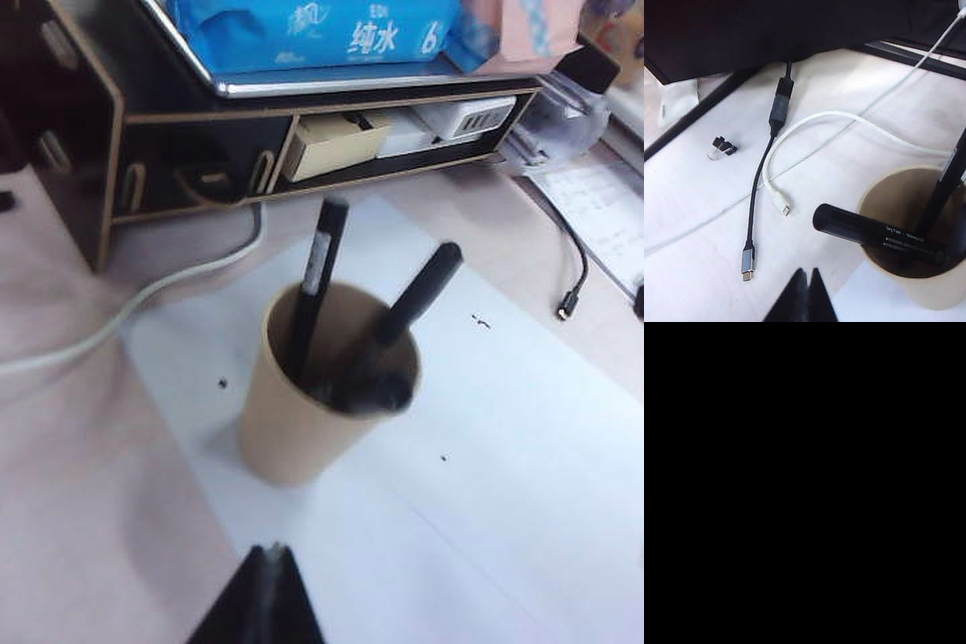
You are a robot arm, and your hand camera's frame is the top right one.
(1) Does the marker at column 881, row 231 appear on the left or right relative to the tool tip?
Solution: Looks like right.
(2) The marker at column 881, row 231: still ahead of the fingertips after they advance 120mm in the direction they face? (yes/no)
Solution: no
